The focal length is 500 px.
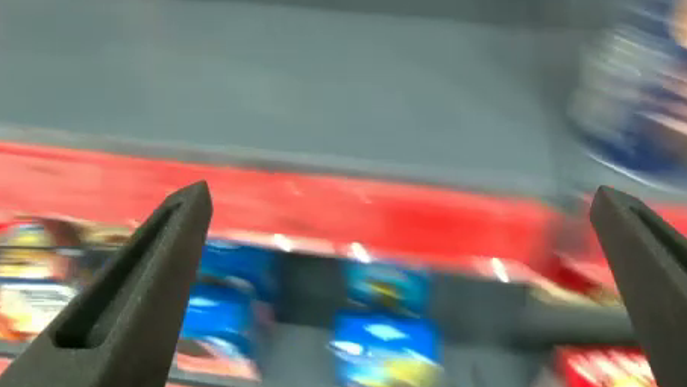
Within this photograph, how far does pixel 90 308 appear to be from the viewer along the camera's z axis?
0.09 metres

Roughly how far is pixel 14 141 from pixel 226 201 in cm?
13.5

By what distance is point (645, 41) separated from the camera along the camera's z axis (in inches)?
9.06

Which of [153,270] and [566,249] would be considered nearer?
[153,270]

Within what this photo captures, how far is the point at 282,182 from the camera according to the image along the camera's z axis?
28.1 cm

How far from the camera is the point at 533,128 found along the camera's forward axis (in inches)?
11.48

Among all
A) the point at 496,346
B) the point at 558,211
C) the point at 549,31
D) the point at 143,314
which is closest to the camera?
the point at 143,314

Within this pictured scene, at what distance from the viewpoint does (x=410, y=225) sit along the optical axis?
0.28 metres

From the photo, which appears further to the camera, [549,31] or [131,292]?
[549,31]

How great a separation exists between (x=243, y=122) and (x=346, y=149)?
6.5 cm

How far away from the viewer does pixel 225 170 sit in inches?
11.16

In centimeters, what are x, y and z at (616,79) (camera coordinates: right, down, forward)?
(14.8, -6.2, 26.2)

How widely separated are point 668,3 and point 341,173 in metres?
0.17

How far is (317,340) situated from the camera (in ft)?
2.43

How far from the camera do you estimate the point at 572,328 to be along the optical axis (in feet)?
2.39

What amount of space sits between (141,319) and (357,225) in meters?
0.20

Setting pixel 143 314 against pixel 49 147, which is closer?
pixel 143 314

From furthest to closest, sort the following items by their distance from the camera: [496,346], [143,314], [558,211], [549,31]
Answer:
[496,346]
[549,31]
[558,211]
[143,314]

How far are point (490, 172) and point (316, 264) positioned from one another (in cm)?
55.8

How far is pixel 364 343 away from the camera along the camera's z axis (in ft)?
1.91

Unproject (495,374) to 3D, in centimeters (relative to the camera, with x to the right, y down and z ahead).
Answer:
(22.1, 26.3, 69.7)

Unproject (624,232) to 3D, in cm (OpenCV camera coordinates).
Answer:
(6.3, 0.9, 10.8)
